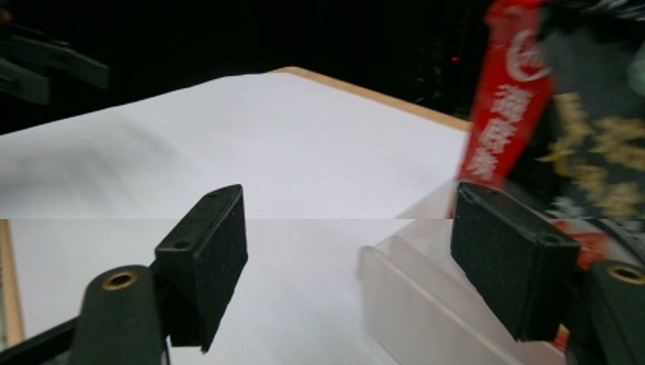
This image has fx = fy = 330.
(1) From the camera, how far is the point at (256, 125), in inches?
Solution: approximately 19.1 in
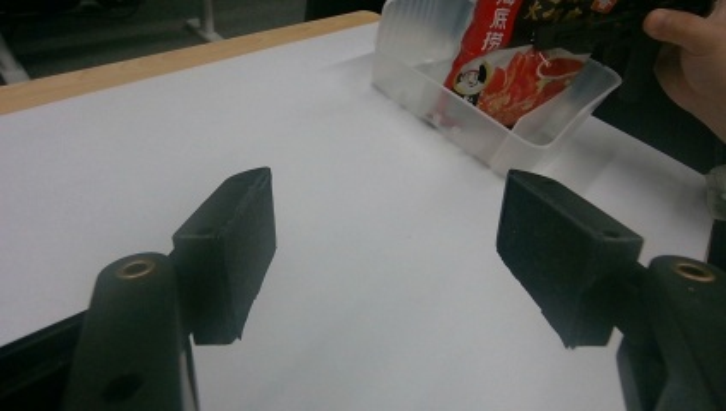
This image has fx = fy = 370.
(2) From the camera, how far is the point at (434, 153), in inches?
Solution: approximately 15.2 in
